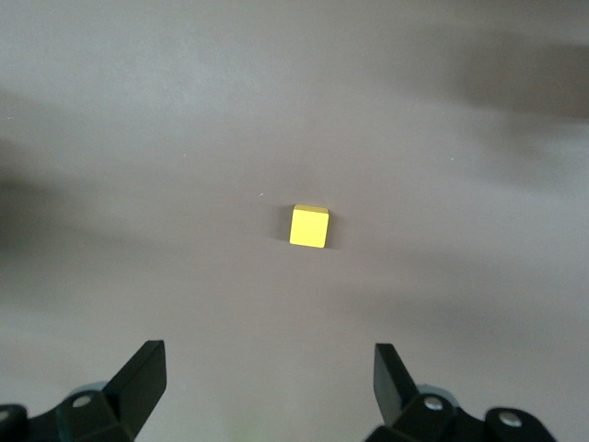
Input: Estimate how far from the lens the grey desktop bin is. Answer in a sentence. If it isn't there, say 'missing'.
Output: missing
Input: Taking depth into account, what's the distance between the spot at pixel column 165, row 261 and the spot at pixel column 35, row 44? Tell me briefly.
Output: Best guess: 372 mm.
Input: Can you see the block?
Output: yes
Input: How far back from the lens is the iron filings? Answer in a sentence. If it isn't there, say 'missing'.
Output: missing
